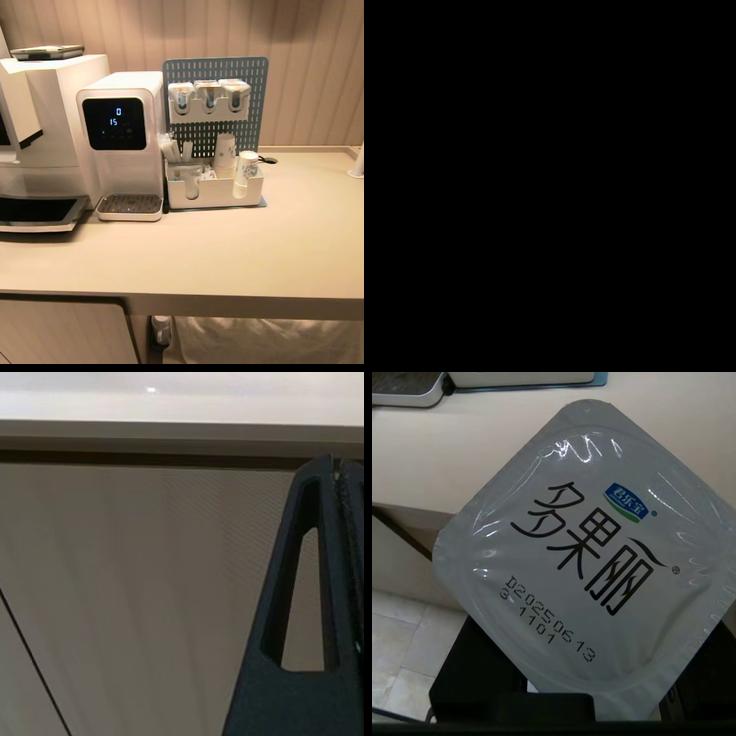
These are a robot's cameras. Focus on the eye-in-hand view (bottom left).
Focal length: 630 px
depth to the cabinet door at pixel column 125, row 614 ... 58.7 centimetres
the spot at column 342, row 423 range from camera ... 41.0 centimetres
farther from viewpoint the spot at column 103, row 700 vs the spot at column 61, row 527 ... The spot at column 103, row 700
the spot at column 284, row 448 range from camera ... 42.7 centimetres
